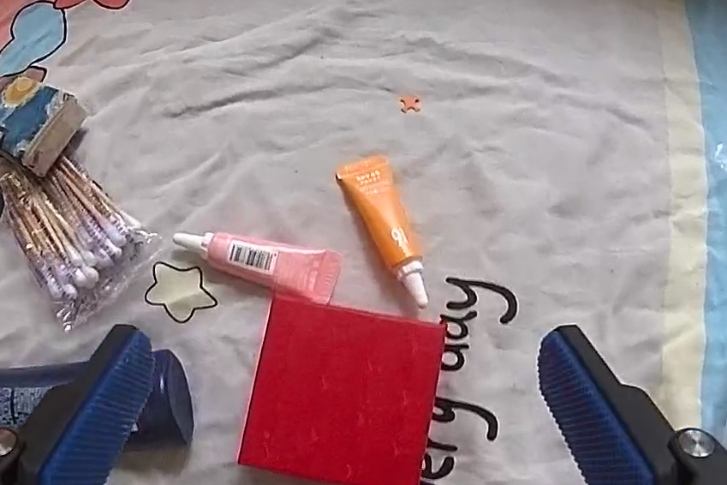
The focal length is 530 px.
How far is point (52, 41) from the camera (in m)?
0.295
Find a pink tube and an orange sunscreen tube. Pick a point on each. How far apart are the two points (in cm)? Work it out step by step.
Pink tube: pixel (282, 267), depth ≈ 22.8 cm
Orange sunscreen tube: pixel (367, 182), depth ≈ 24.3 cm
Gap across the image ≈ 5.3 cm
Depth gap = 24.3 - 22.8 = 1.5 cm
Distance = sqrt(gap across the image^2 + depth gap^2) = sqrt(5.3^2 + 1.5^2) = 5.5 cm
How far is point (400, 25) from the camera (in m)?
0.282
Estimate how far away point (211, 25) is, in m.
0.289
